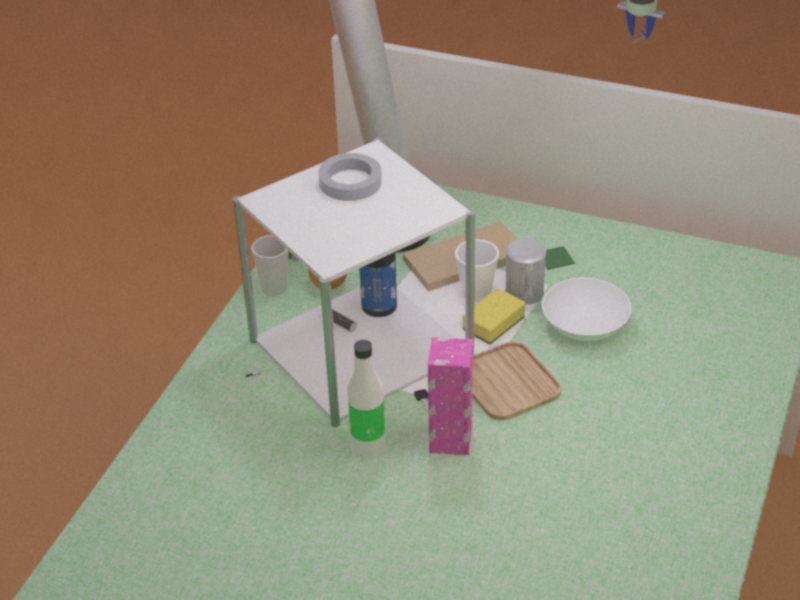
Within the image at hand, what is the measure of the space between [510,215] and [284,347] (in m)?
0.595

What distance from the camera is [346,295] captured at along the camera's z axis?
9.234 feet

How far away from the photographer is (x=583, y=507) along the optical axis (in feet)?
7.878

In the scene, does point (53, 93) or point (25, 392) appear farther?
point (53, 93)

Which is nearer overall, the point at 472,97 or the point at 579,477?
the point at 579,477

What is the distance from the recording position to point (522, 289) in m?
2.764

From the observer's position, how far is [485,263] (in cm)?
281.4

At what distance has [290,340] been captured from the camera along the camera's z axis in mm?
2719

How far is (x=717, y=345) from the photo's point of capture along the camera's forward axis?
2693mm

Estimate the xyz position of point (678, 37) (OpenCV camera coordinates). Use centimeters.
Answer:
(89.4, -84.3, 472.3)

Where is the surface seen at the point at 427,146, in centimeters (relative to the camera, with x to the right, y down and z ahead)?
(5.9, -32.8, 314.0)

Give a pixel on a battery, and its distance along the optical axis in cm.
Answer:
(343, 321), 272.8 cm

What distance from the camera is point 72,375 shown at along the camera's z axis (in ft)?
11.720

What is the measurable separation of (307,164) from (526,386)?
1.772 metres

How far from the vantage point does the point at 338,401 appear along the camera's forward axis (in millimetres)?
2525

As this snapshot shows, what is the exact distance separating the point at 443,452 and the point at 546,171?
809mm

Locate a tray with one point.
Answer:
[511,381]

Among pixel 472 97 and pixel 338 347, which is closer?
pixel 338 347

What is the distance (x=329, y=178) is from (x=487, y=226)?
52.4 centimetres
